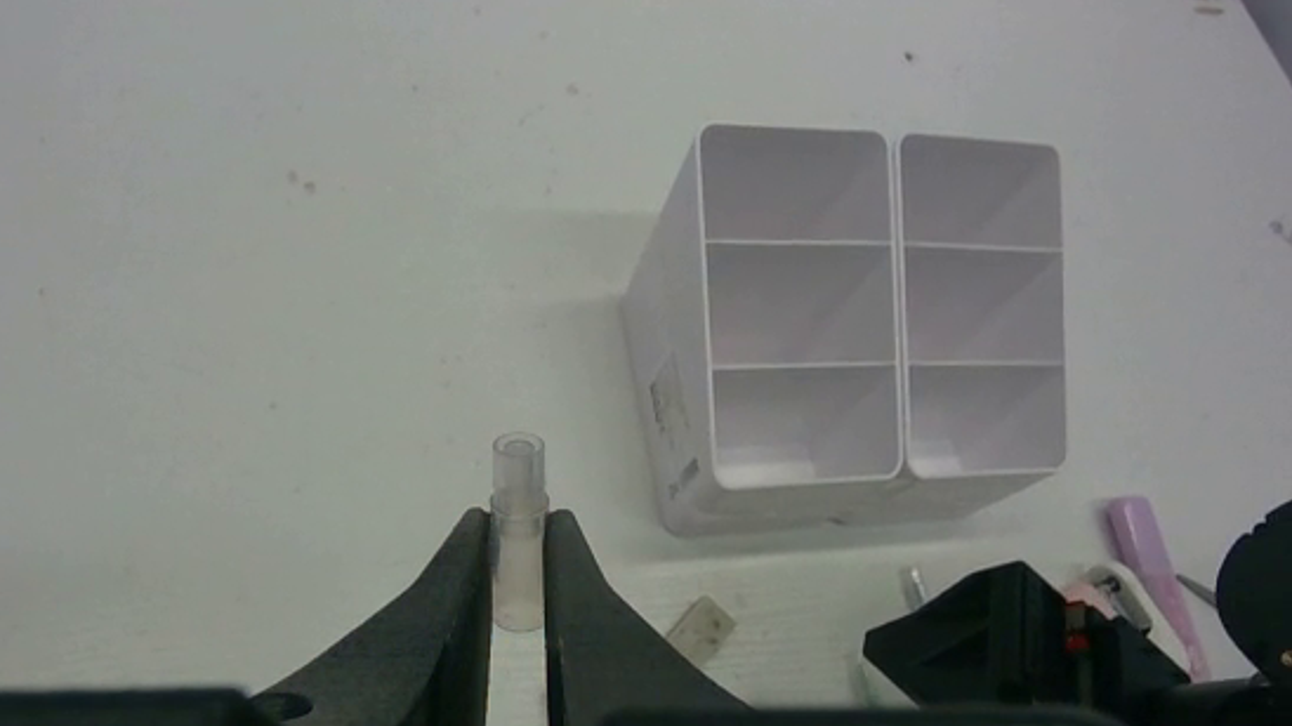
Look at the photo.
1. Does the white six-compartment organizer have a width larger than 40 cm?
no
2. Along the viewing direction, how far away is the pink marker, in centimeters?
about 50.4 cm
